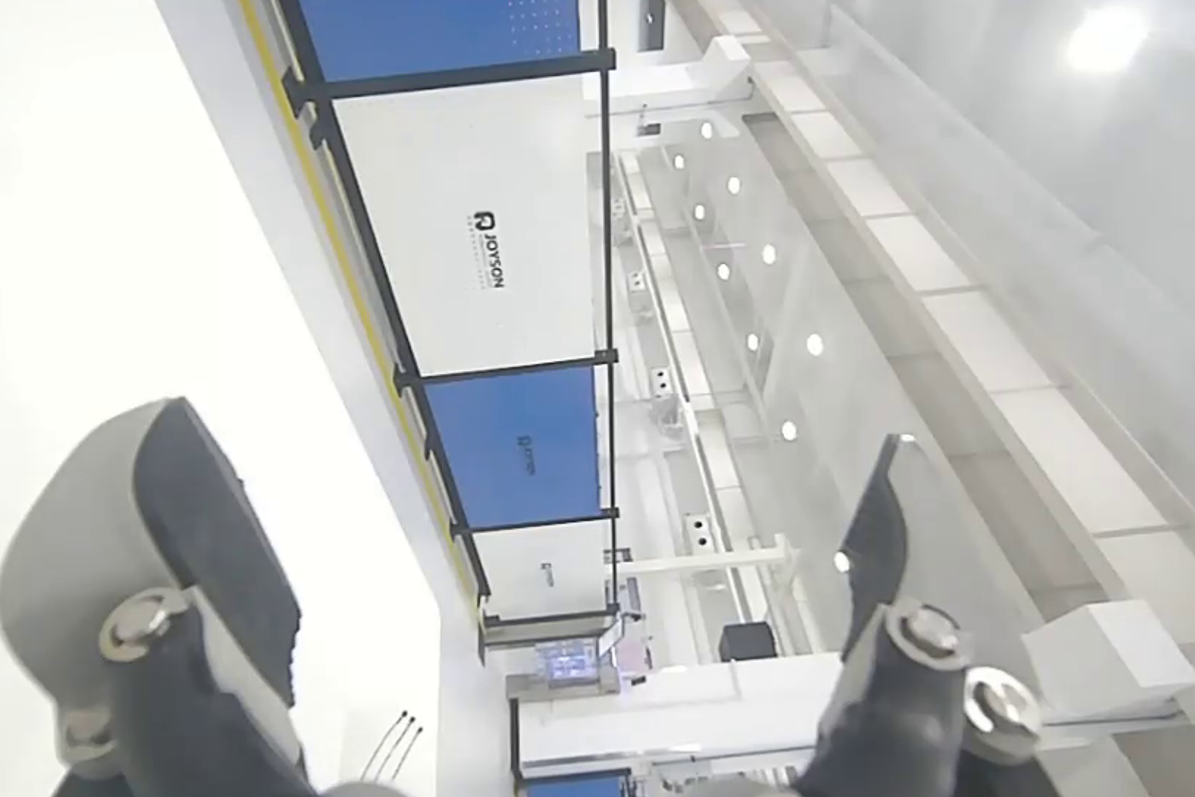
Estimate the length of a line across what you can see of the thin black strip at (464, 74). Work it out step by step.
Actual span ≈ 89.9 cm
Opposite edges: (302, 92), (616, 58)
Span in pixels = √((616 - 302)² + (92 - 58)²) = 316 px
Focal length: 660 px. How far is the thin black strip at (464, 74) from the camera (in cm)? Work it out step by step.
Depth = focal length × actual span / span in pixels = 660 × 89.9 / 316 = 187.8 cm
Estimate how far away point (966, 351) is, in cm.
363.9
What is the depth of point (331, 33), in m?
1.864
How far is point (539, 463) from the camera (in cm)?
314.9
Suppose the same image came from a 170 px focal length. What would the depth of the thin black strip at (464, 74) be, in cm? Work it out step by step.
Depth = focal length × actual span / span in pixels = 170 × 89.9 / 316 = 48.4 cm
